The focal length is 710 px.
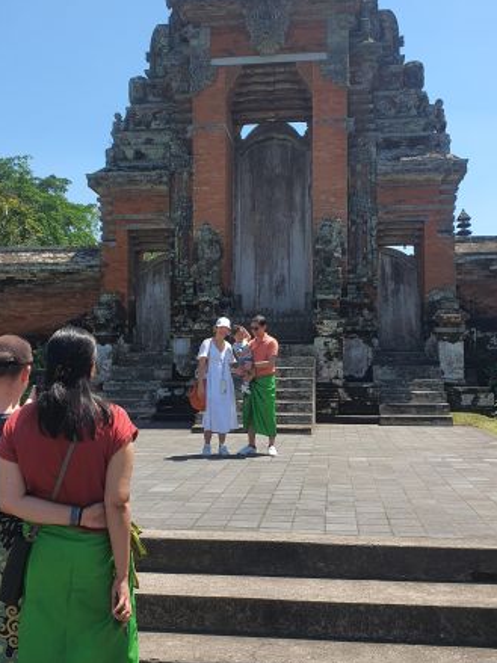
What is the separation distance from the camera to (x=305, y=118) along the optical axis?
16.2 meters

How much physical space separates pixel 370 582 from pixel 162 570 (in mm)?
1362

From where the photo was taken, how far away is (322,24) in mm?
14523

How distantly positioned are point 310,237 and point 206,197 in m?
2.93

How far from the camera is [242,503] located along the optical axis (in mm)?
5933

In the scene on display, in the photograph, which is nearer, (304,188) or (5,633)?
(5,633)

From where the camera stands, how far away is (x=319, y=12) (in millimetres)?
14452

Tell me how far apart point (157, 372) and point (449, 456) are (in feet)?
24.2

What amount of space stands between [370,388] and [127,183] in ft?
24.3

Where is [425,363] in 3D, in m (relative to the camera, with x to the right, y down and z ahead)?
(3.72, 0.66, 15.08)

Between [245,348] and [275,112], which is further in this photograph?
[275,112]

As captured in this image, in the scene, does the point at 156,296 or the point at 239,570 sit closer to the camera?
the point at 239,570

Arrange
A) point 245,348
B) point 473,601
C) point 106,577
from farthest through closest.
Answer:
point 245,348, point 473,601, point 106,577

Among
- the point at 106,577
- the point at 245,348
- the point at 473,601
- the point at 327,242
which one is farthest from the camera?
the point at 327,242

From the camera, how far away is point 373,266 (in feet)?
49.2

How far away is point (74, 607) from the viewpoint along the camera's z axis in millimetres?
2690

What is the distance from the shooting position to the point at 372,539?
475cm

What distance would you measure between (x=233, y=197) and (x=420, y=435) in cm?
760

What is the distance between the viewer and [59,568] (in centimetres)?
268

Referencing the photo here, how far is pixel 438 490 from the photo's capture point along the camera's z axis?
6517mm

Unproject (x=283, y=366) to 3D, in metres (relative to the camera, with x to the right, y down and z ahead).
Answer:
(0.63, 0.63, 12.96)

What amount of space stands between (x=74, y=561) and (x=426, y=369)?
1217 cm

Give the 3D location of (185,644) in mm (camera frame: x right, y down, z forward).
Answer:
(-360, 1768, 4079)
